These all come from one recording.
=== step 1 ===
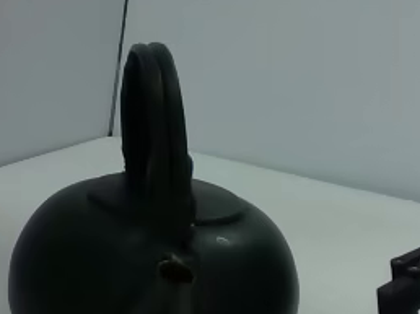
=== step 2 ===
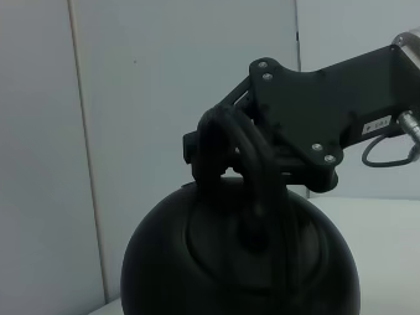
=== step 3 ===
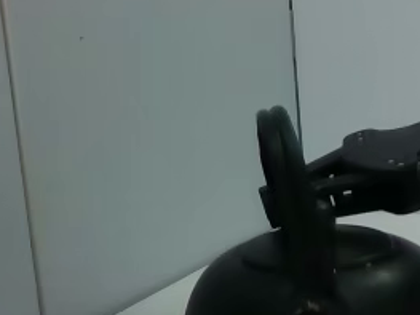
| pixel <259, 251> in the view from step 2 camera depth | 14.0 in. |
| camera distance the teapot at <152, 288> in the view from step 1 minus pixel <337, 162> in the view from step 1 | -21.1 in. |
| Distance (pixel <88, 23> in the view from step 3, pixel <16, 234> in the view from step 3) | 6.5 in. |
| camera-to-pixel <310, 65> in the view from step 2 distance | 38.6 in. |
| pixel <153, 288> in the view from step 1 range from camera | 15.4 in. |
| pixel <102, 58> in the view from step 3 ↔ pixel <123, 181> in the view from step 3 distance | 3.8 in. |
